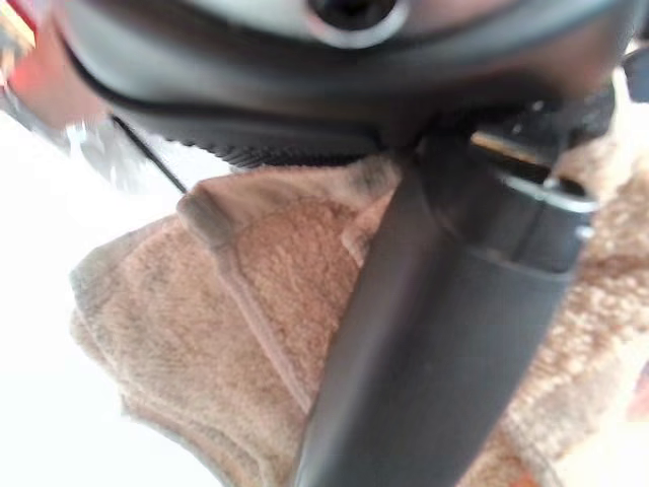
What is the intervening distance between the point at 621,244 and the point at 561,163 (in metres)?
0.043

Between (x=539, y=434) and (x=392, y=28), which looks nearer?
(x=392, y=28)

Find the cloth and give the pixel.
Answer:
(234, 336)

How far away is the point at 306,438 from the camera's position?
0.331ft

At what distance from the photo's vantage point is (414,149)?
6.4cm

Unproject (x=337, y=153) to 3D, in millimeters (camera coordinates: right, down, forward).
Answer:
(-1, -23, 70)

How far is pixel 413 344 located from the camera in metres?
0.066

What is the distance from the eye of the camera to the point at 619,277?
81 mm

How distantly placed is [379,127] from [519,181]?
0.027m

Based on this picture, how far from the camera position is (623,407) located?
0.274 feet

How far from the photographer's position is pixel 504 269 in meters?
0.057

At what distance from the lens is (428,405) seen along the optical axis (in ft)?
0.252

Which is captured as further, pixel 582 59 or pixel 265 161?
pixel 265 161

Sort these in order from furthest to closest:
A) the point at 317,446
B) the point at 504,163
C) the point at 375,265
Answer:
the point at 317,446, the point at 375,265, the point at 504,163

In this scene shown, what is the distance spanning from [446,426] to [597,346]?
45 millimetres

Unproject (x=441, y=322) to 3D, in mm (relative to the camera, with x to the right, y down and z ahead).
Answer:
(22, 14, 66)

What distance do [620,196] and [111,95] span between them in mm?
111

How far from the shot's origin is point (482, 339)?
0.249 feet
